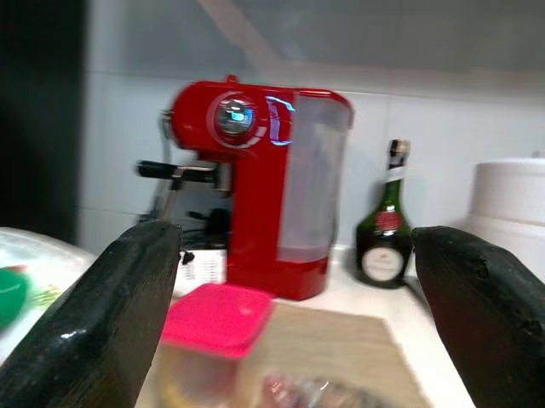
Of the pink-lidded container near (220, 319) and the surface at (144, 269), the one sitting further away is the pink-lidded container near (220, 319).
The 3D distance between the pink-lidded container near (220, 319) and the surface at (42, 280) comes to 4.0 inches.
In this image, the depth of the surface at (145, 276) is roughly 2.7 inches.
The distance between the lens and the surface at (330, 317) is 15.8 inches.
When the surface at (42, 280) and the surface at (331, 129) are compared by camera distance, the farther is the surface at (331, 129).
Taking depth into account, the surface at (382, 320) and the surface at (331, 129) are 9.7 inches apart.
